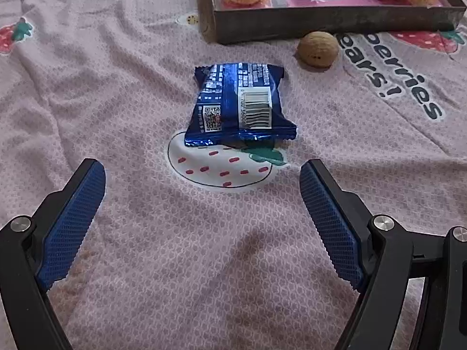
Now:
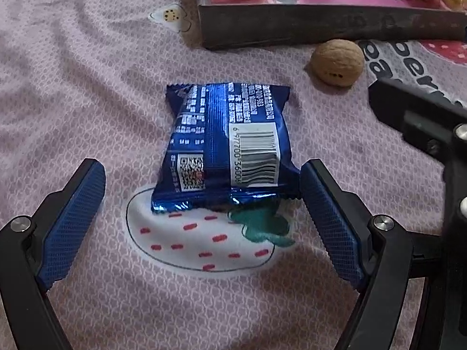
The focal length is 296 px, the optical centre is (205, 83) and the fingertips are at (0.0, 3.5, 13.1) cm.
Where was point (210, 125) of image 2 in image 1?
[225, 88]
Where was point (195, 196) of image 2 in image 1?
[214, 136]
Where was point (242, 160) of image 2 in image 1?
[246, 108]
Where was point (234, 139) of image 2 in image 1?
[242, 96]
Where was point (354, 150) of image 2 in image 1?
[331, 109]
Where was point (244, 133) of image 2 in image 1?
[248, 92]
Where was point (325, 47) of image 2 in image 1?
[307, 37]
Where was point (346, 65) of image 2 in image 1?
[322, 49]
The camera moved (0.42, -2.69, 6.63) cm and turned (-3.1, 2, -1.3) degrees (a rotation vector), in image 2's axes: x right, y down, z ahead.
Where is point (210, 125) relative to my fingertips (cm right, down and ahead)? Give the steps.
In image 1: (225, 88)
Lens distortion: small
Without the rotation = (225, 88) rotated by (3.1, -2, 1.3) degrees = (215, 72)
Parallax in y = 72 - 125 = -53 px
Pixels from centre = 72 - 83 = -11 px
Depth = (focal length · move down - pixels from centre · move ahead) / parallax = (296 · (-2.69) - (-11) · 6.63) / (-53) = (-796.24 - (-72.93)) / (-53) = -723.31 / (-53) = 13.6 cm
Right of the camera = (x - centre x) · depth / focal length = (210 - 205) · 13.6 / 296 = 0.2 cm
Down from the camera = (y - centre y) · depth / focal length = (125 - 83) · 13.6 / 296 = 1.9 cm
From the fingertips = (right, down, depth) - fingertips = (0.2, 1.9, 13.6) - (0.0, 3.5, 13.1) = (0.2, -1.6, 0.5) cm
Would the fingertips close on that exact spot? maybe
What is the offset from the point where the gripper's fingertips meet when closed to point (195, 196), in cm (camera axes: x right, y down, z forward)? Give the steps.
In image 1: (214, 136)
Lens distortion: too large to triangulate
Estimated depth ≈ 12.2 cm
Right of the camera ≈ -0.4 cm
Down from the camera ≈ 4.9 cm
From the fingertips = (right, down, depth) - fingertips = (-0.4, 4.9, 12.2) - (0.0, 3.5, 13.1) = (-0.4, 1.4, -0.9) cm
Would the fingertips close on that exact spot? maybe
